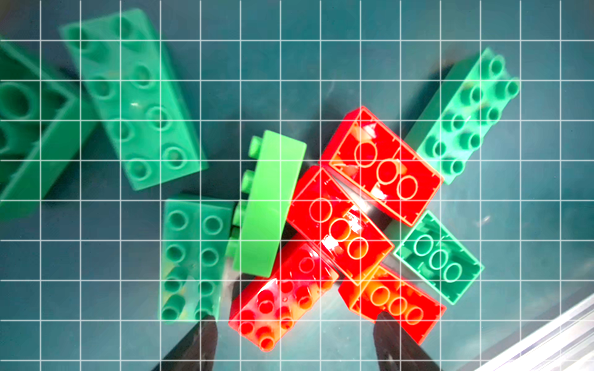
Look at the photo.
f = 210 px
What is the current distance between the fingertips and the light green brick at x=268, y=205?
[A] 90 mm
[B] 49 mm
B
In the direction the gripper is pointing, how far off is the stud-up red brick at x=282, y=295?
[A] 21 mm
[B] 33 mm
A
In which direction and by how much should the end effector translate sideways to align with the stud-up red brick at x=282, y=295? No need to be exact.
5 mm left.
